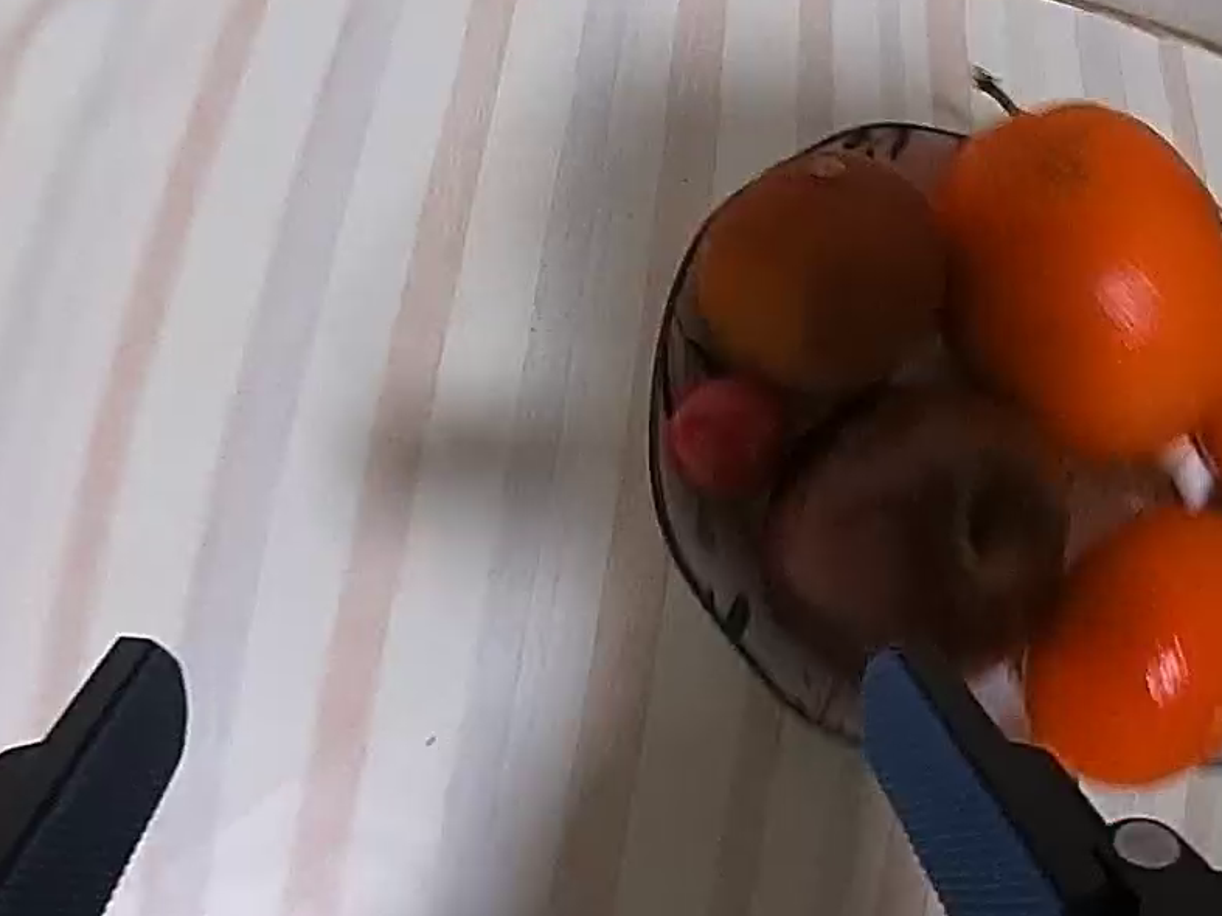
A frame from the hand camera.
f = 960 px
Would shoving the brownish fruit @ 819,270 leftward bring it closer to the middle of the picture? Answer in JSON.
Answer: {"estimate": "yes"}
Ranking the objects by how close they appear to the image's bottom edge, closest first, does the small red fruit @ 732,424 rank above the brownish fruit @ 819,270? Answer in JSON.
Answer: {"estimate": "yes"}
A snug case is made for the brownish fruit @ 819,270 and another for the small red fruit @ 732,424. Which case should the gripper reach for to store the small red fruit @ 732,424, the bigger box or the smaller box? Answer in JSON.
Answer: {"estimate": "the smaller box"}
